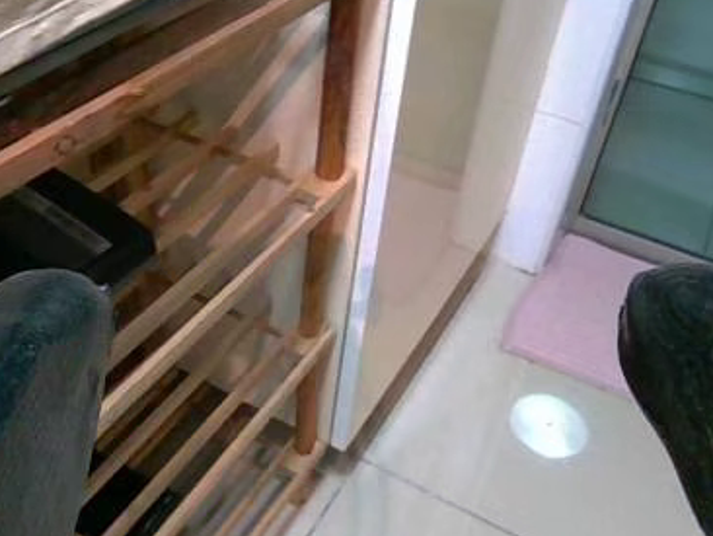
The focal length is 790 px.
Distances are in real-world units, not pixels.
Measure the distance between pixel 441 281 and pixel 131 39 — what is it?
67.0cm

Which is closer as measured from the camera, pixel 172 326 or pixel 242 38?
pixel 242 38

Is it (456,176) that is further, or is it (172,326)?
(456,176)

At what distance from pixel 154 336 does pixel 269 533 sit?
442mm

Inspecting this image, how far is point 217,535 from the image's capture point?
0.823 meters

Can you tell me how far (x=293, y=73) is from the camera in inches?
23.60

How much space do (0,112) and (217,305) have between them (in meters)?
0.236

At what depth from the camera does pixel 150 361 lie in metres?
0.478

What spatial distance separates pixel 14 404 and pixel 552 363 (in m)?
1.103

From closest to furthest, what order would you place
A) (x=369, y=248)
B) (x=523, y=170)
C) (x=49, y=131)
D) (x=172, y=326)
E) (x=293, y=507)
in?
(x=49, y=131), (x=172, y=326), (x=369, y=248), (x=293, y=507), (x=523, y=170)

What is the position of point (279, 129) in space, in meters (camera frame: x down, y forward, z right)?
(-0.114, 0.642, -0.064)

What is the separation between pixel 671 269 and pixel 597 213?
1.421 m

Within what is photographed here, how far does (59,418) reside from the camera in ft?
0.258

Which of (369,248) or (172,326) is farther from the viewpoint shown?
(369,248)

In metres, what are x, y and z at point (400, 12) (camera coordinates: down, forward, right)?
(-0.181, 0.553, 0.030)

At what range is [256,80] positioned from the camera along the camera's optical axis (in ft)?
2.043

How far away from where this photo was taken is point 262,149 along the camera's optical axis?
25.79 inches

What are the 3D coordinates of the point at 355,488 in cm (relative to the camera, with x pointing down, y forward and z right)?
(26.1, 94.5, -0.3)

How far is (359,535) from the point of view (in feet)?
2.970

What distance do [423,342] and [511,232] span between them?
260 mm

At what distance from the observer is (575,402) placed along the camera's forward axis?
107.3cm

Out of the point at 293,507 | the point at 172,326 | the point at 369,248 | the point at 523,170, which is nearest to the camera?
the point at 172,326

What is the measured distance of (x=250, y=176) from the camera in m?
0.633
